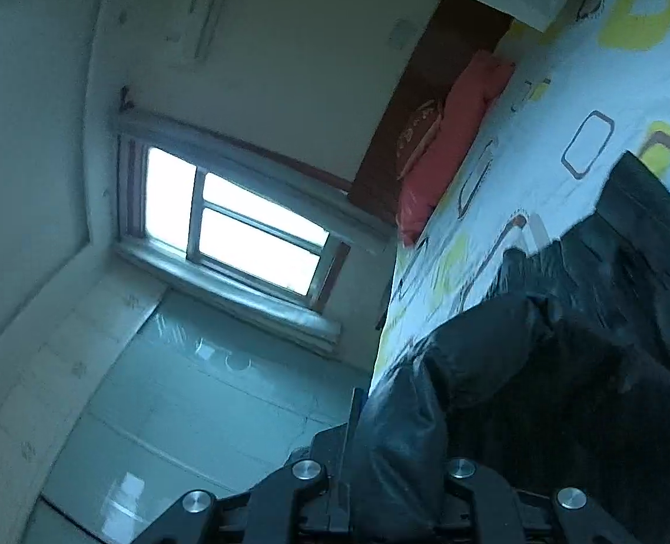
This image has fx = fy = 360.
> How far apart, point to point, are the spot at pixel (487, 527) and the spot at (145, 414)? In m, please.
2.56 metres.
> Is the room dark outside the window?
No, it's bright.
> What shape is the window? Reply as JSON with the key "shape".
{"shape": "rectangular"}
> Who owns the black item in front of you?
I can't tell from the photo who owns it.
